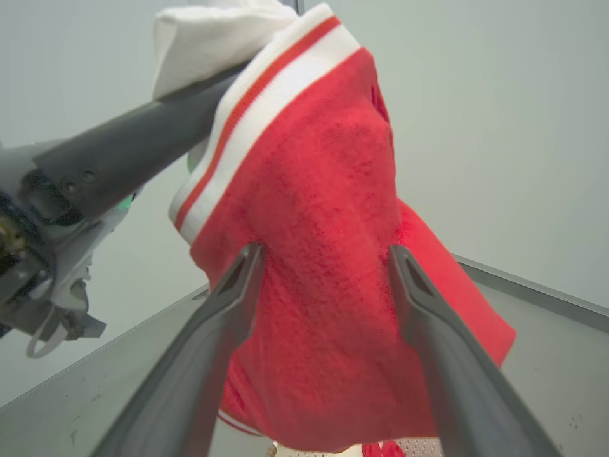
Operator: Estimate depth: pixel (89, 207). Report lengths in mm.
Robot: It's 106mm away.
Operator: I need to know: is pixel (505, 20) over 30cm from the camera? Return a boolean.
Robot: true
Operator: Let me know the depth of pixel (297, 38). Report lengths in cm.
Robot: 9.9cm from the camera.
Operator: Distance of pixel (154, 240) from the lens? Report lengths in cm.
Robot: About 74.8cm.
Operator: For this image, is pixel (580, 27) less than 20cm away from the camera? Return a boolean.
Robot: false
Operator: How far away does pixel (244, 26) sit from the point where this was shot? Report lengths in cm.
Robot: Roughly 10.1cm from the viewpoint.
